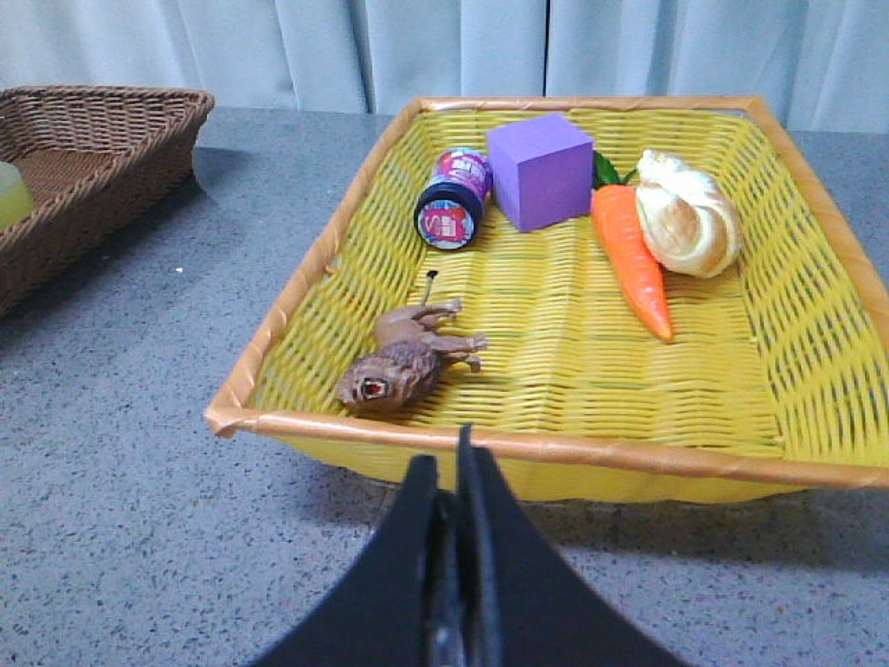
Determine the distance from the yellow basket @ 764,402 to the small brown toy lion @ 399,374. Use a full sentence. The Euclidean distance from the yellow basket @ 764,402 to the small brown toy lion @ 399,374 measures 19.0 centimetres.
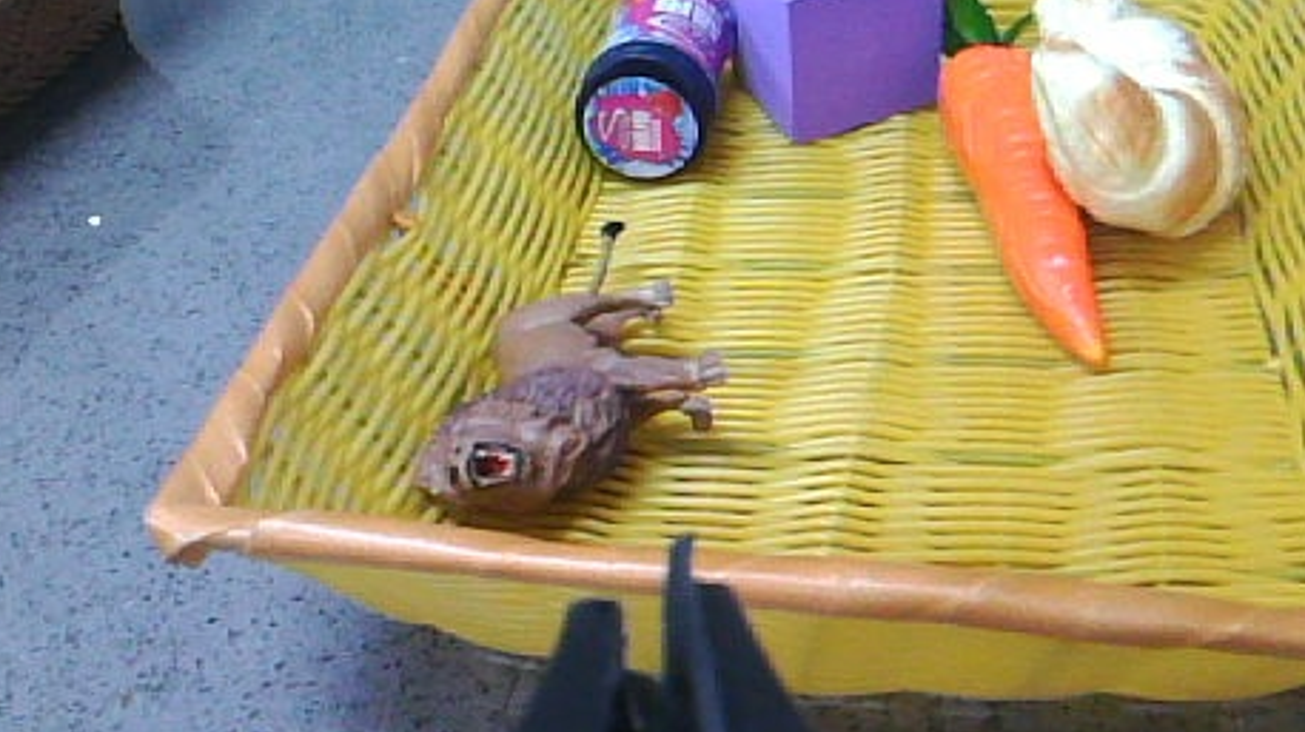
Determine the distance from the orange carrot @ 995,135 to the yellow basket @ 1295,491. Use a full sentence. The Euclidean distance from the orange carrot @ 995,135 to the yellow basket @ 1295,491 measures 15.2 centimetres.
